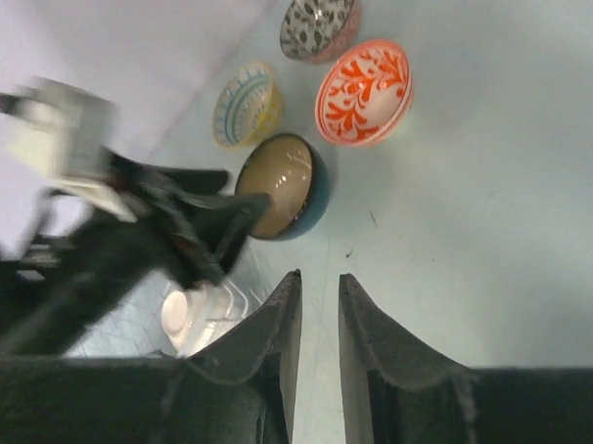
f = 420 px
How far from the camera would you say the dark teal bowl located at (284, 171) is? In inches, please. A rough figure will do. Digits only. 19
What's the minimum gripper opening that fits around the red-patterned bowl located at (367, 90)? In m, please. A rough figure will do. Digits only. 0.11
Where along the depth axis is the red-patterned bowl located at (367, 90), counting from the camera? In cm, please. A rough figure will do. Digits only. 47
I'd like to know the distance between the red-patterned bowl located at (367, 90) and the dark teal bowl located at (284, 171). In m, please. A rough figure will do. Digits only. 0.13
